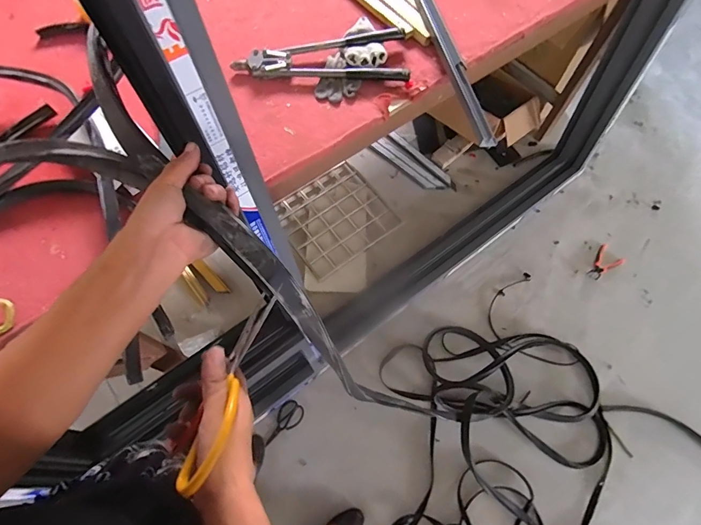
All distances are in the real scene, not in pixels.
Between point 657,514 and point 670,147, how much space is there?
1520mm

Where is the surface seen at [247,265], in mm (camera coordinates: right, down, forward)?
(-104, 4, 405)

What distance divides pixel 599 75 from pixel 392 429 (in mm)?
1420

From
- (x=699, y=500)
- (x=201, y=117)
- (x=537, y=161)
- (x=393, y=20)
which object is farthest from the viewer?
(x=537, y=161)

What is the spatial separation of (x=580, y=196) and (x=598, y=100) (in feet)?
1.368

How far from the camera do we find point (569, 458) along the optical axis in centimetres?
132.1

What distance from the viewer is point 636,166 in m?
1.781

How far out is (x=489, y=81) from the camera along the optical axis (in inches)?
66.31

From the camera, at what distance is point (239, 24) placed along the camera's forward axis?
96.7 centimetres

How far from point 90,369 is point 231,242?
16.1 cm

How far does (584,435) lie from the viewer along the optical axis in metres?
1.337

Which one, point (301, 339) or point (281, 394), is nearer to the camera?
point (301, 339)

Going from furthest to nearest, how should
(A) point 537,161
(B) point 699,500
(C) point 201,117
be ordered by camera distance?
(A) point 537,161
(B) point 699,500
(C) point 201,117

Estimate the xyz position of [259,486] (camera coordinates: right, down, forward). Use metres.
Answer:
(-0.285, 0.703, 1.253)

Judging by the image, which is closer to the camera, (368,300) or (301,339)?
(301,339)

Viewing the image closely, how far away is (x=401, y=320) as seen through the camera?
1448mm

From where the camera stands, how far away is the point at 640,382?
1.383 meters

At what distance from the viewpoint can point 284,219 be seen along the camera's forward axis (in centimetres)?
164.5

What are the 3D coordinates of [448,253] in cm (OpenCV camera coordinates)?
(37.5, -3.4, 152.9)

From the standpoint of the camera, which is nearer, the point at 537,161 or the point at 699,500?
the point at 699,500

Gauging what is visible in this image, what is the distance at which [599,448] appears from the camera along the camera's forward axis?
132.1 cm

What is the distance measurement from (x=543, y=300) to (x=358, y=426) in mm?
846

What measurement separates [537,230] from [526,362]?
0.556 metres
